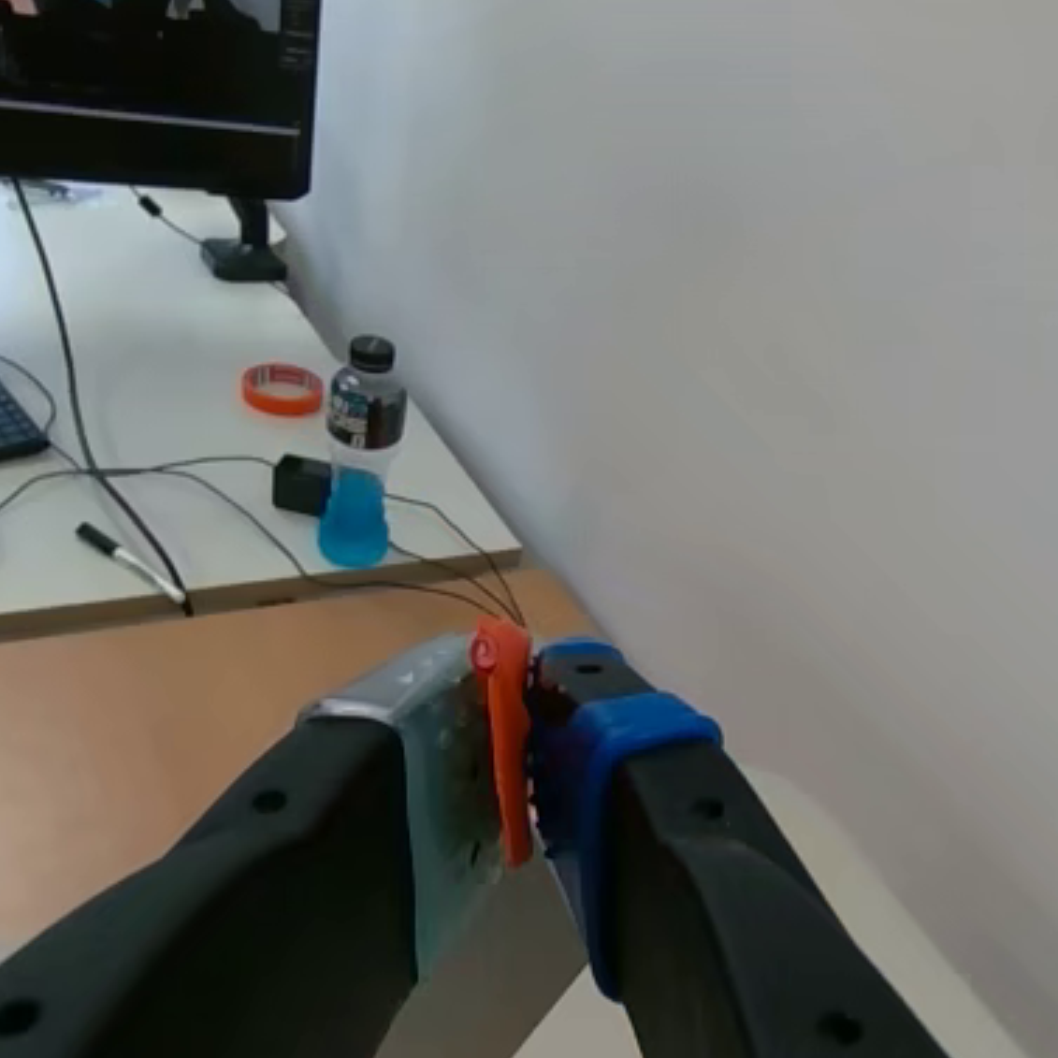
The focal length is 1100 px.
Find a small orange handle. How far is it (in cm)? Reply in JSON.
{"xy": [503, 646], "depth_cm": 12.1}
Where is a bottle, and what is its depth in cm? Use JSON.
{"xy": [366, 405], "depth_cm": 96.6}
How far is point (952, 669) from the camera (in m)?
0.736
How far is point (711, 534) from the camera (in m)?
0.926
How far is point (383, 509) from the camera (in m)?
1.089
